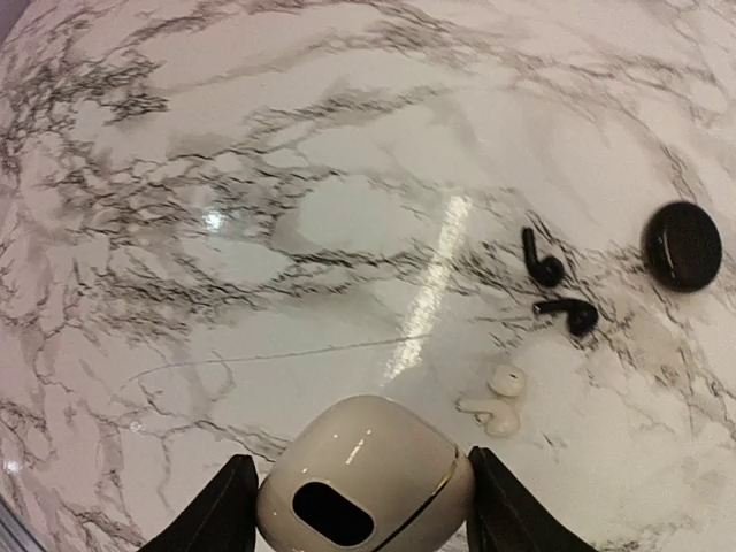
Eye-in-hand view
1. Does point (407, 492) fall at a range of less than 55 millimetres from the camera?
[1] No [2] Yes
1
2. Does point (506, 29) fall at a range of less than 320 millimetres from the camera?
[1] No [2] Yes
2
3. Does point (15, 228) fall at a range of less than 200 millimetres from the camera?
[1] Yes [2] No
2
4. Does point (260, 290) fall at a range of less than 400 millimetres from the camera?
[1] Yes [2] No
1
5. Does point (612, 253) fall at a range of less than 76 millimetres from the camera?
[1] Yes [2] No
2
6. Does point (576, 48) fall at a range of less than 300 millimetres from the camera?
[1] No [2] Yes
2
